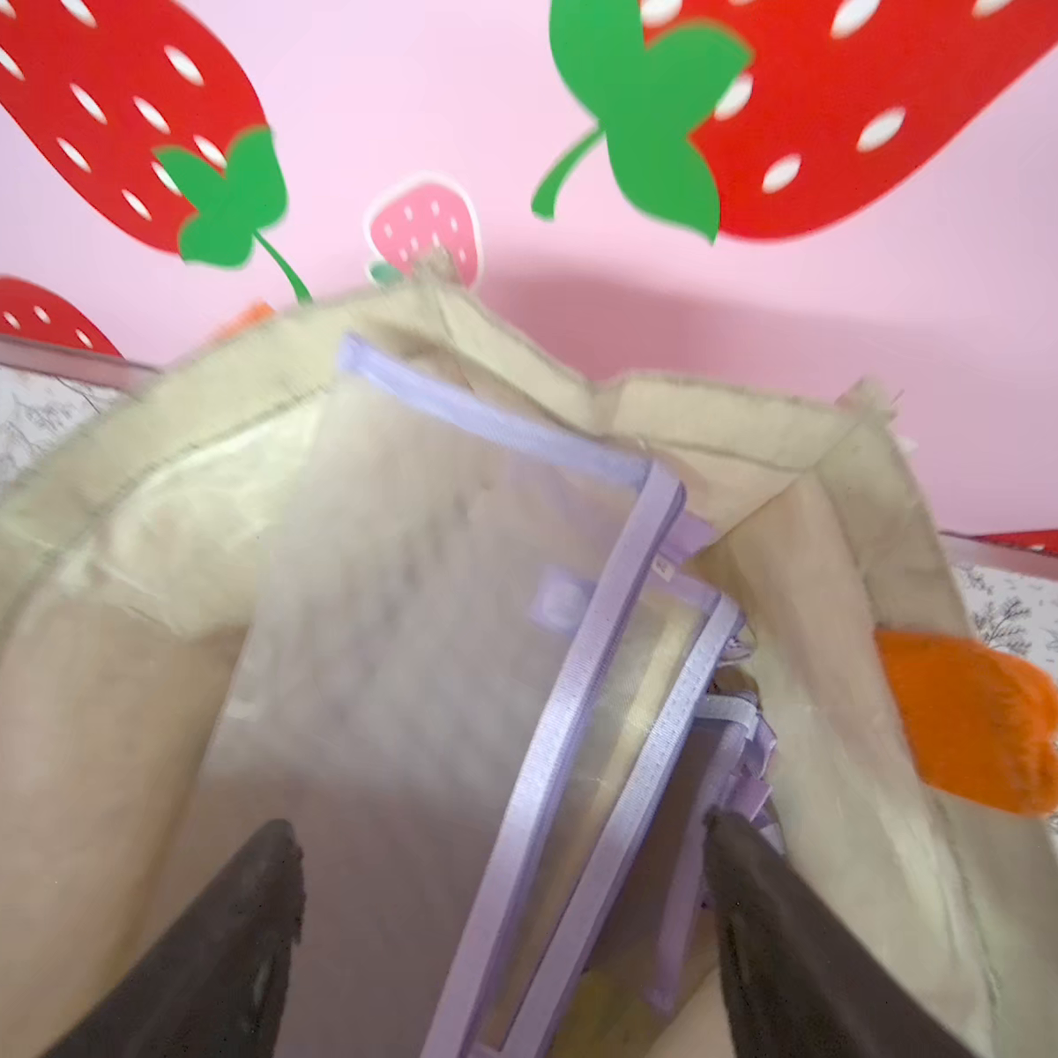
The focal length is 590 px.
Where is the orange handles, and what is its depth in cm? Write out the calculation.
Pixel: (972, 724)
Edge pixels: (944, 791), (993, 650)
Size in pixels = √((993 - 944)² + (791 - 650)²) = 149 px
True size ≈ 3.8 cm
Distance = focal length · true size / size in pixels = 590 · 3.8 / 149 = 15.0 cm
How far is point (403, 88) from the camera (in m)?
0.266
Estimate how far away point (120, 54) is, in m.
0.287
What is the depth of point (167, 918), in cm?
20.2
